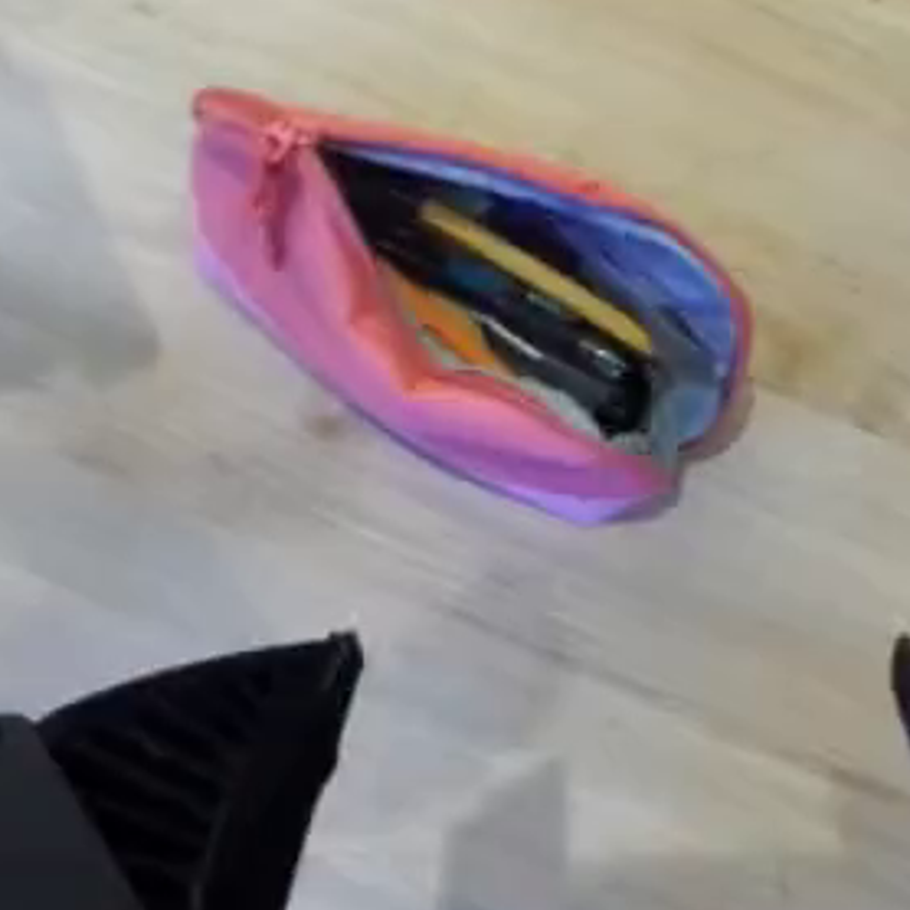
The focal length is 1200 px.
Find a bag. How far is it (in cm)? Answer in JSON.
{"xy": [479, 289], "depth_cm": 46.0}
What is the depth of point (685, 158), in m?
0.512
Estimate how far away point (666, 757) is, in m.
0.454
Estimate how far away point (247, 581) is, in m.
0.461
